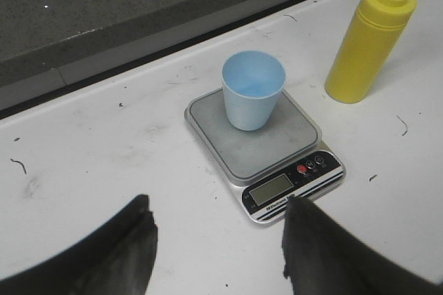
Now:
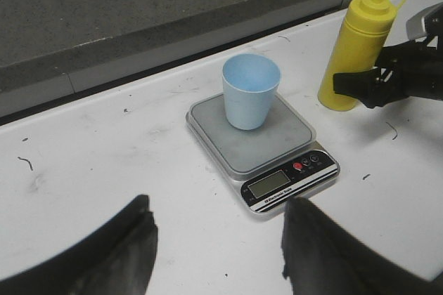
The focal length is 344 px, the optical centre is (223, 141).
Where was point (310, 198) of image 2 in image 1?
[313, 201]
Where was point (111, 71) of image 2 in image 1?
[104, 62]
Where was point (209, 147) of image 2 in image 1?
[208, 149]
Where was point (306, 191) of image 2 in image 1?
[310, 196]
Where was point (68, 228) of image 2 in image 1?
[65, 237]
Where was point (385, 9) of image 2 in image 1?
[404, 0]
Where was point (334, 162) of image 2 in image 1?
[340, 164]
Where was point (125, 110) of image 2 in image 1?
[120, 105]
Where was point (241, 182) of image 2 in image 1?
[242, 187]
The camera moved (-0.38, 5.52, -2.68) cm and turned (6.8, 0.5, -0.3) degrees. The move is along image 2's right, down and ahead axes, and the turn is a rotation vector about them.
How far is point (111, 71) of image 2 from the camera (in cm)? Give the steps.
Same point in image 1: (104, 62)
Lens distortion: small
Corrected for the turn = (104, 62) rotated by (-6.8, -0.5, 0.3) degrees = (103, 103)
Disparity in y = 103 − 71 = 32 px
Pixels from centre = 103 − 141 = -38 px
Depth = (focal length × move down − pixels from centre × move ahead) / disparity = (344 × 5.52 − (-38) × (-2.68)) / 32 = (1898.88 − 101.84) / 32 = 1797.04 / 32 = 56.2 cm
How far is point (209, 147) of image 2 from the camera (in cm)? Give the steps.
Same point in image 1: (208, 149)
Lens distortion: small
Corrected for the turn = (208, 149) rotated by (-6.8, -0.5, 0.3) degrees = (205, 190)
Disparity in y = 190 − 147 = 43 px
Pixels from centre = 190 − 141 = 49 px
Depth = (focal length × move down − pixels from centre × move ahead) / disparity = (344 × 5.52 − 49 × (-2.68)) / 43 = (1898.88 − (-131.32)) / 43 = 2030.2 / 43 = 47.2 cm
